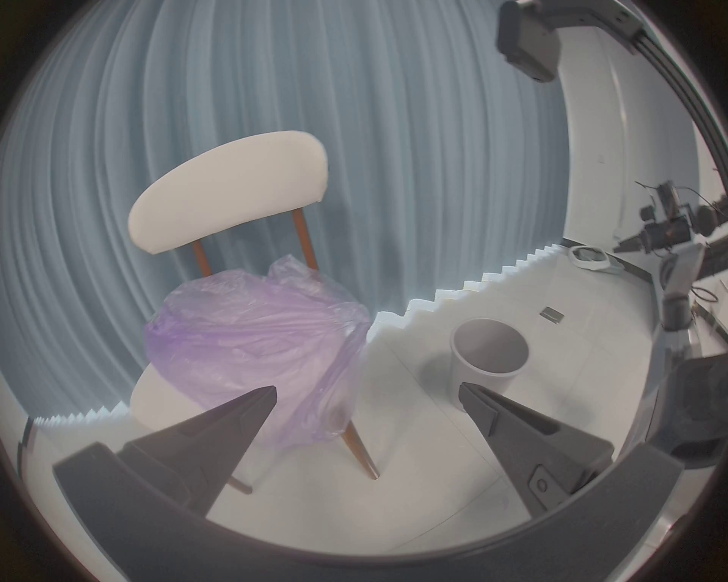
Prompt: Which is the far one, the point at (217, 209) or the point at (478, 285)? Answer in a sentence.
Response: The more distant is the point at (478, 285).

Prompt: Depth estimate for the point at (400, 196), please. A rough figure will do. Answer in a sentence.
Response: Its depth is about 689 millimeters.

Prompt: Is the distance from the camera to the point at (381, 424) greater than the distance to the point at (374, 345)? Answer yes or no.
Response: No.

Prompt: If you stretched a string from the point at (259, 239) straight to the point at (400, 196), how long would it be? A rough figure will do. Answer in a sentence.
Response: My estimate is 531 millimeters.

Prompt: Is the point at (259, 239) nearer the camera than the point at (511, 378) is? Answer yes or no.
Response: No.

